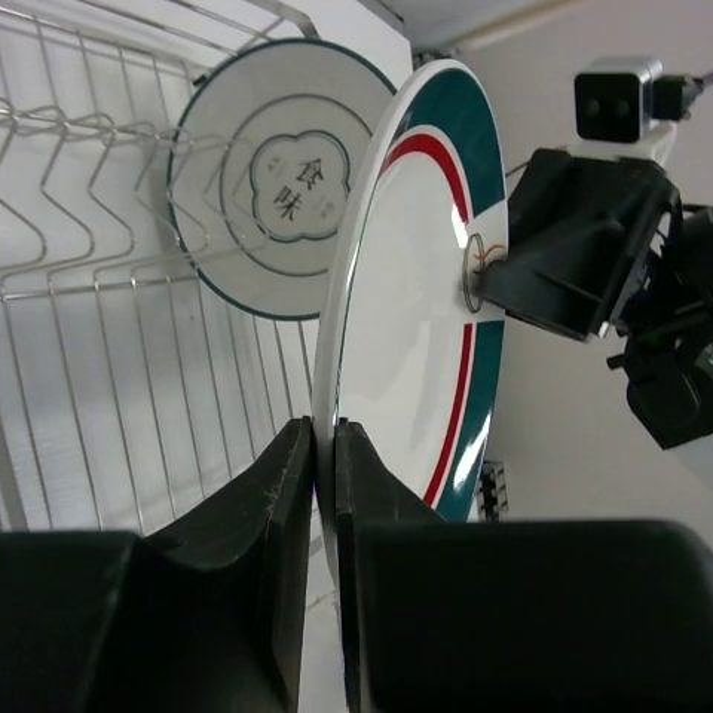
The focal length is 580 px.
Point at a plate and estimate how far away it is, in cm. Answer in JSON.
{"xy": [274, 134], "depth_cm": 42.9}
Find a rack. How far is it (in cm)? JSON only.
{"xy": [66, 382], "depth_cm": 38.3}
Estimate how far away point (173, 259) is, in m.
0.46
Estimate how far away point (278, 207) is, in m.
0.44
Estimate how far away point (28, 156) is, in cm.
37.1
